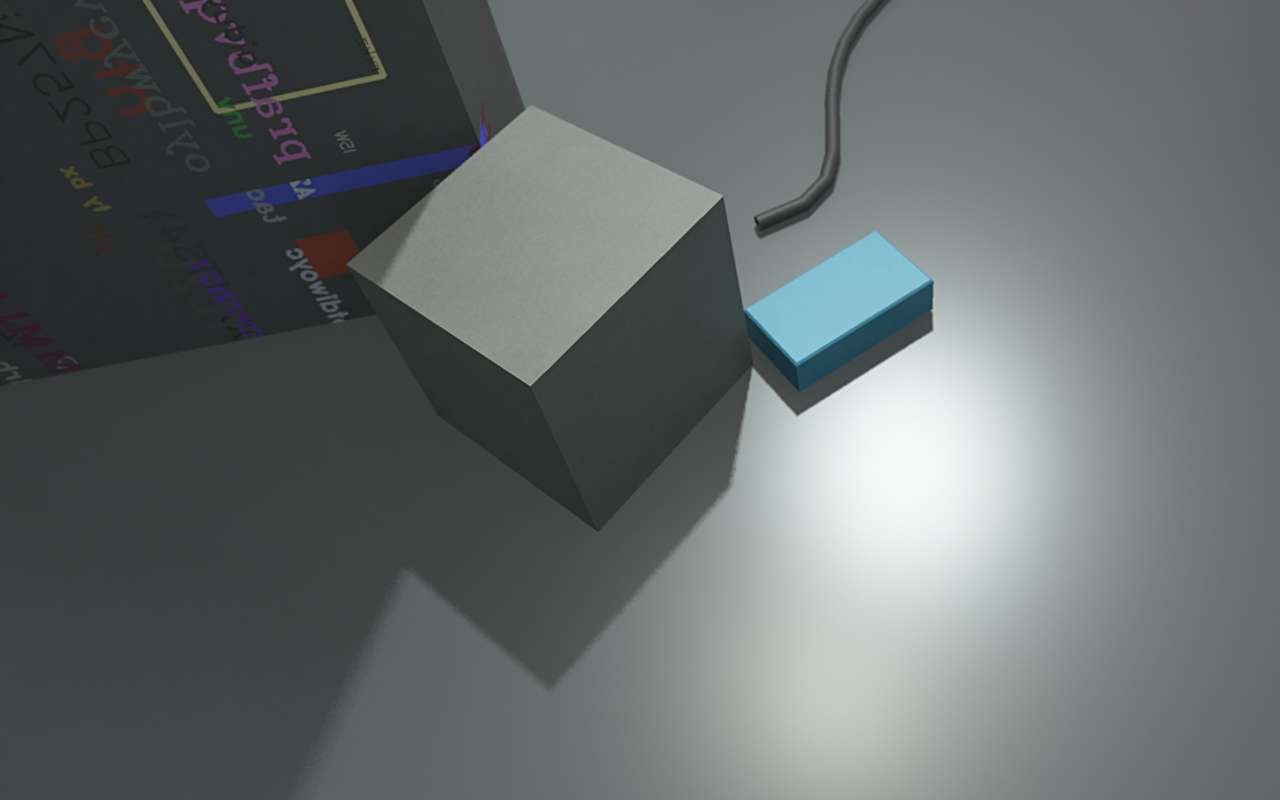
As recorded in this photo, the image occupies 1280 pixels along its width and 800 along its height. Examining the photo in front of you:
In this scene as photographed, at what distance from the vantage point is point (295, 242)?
24.3 centimetres

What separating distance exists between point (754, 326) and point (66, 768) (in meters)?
0.161

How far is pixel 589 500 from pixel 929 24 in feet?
0.543

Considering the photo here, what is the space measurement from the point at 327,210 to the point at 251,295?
35 millimetres

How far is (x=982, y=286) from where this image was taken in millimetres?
236

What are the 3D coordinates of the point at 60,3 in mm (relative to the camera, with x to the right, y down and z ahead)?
(-102, -70, 193)

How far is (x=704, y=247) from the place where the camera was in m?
0.199

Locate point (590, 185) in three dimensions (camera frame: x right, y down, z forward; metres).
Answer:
(-0.009, -0.040, 0.203)

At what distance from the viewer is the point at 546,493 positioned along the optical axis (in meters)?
0.226

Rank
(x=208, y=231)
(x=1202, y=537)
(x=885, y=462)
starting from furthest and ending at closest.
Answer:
(x=208, y=231), (x=885, y=462), (x=1202, y=537)

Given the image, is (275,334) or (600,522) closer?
(600,522)

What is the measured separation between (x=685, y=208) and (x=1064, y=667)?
0.103 metres

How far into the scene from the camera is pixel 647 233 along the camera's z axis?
19.4cm

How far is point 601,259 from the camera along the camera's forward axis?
0.192m

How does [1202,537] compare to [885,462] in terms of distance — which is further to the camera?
[885,462]

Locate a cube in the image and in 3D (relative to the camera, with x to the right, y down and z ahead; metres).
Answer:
(564, 308), at (-0.013, -0.016, 0.187)

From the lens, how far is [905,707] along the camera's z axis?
0.614ft

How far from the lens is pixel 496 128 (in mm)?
245
